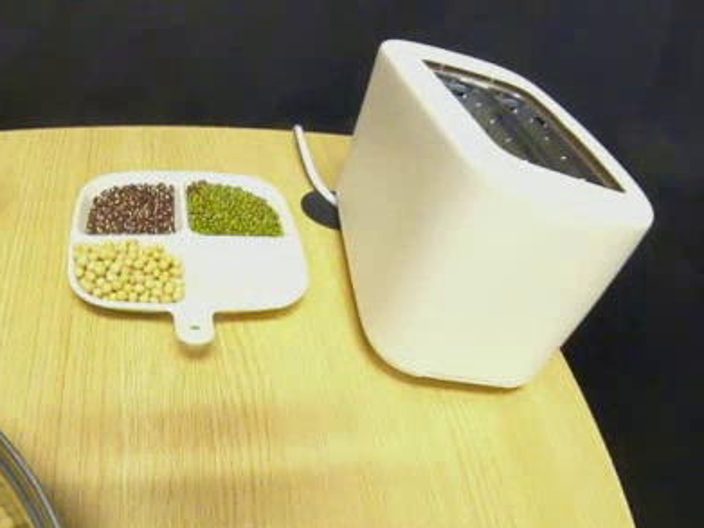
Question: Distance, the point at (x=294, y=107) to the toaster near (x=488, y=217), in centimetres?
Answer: 42.1 centimetres

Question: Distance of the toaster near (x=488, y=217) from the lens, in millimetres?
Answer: 280 millimetres

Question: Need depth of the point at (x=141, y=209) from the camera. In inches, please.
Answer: 16.2 inches

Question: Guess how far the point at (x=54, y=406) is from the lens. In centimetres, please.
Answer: 27.1 centimetres

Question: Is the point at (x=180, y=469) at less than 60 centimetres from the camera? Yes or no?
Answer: yes

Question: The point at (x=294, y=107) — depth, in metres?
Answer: 0.642 metres

